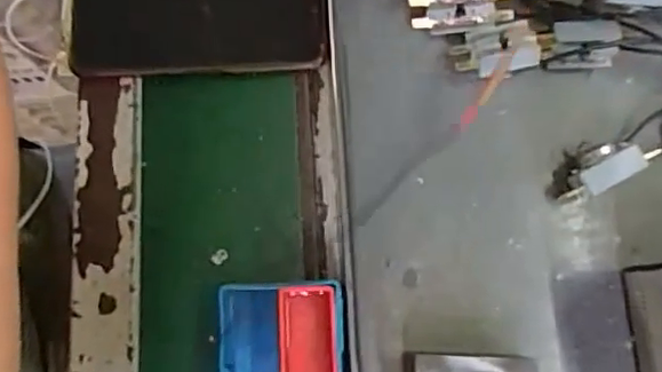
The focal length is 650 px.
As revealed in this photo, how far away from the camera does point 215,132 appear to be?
0.417 meters

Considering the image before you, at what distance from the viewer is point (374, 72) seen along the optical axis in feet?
1.305

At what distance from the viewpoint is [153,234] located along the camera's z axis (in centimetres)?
41.0

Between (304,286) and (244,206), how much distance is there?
0.071 metres

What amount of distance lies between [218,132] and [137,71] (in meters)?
0.065

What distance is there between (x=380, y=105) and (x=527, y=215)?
0.110m

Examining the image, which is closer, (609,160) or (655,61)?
(609,160)

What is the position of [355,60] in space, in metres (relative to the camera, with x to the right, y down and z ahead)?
(0.015, -0.078, 0.398)

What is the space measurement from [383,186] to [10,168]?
0.668 ft

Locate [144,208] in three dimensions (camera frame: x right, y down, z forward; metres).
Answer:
(-0.118, 0.014, 0.412)

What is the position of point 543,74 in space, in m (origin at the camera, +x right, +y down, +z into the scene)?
(0.132, -0.069, 0.400)

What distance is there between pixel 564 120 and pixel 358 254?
15.2 centimetres

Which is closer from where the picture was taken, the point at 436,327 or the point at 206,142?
the point at 436,327

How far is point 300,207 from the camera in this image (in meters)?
0.412

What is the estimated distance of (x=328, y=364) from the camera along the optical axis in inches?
14.76

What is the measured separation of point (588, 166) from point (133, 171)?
0.273 metres

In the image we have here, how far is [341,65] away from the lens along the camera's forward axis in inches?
15.73

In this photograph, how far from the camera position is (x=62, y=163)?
1.749 ft

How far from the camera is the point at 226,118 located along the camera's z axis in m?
0.416

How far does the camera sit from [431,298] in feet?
1.229
